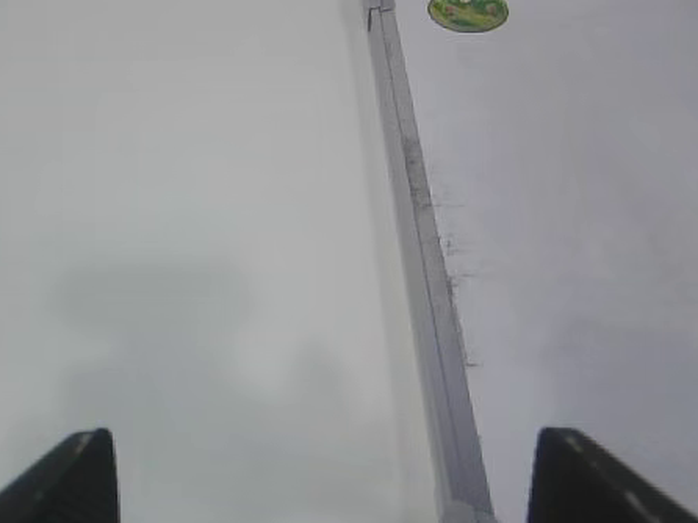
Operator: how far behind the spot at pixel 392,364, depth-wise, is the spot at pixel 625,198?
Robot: 6.3 centimetres
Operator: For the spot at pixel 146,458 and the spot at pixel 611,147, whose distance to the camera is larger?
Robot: The spot at pixel 611,147
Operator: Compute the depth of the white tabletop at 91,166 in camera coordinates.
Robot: 44.0 centimetres
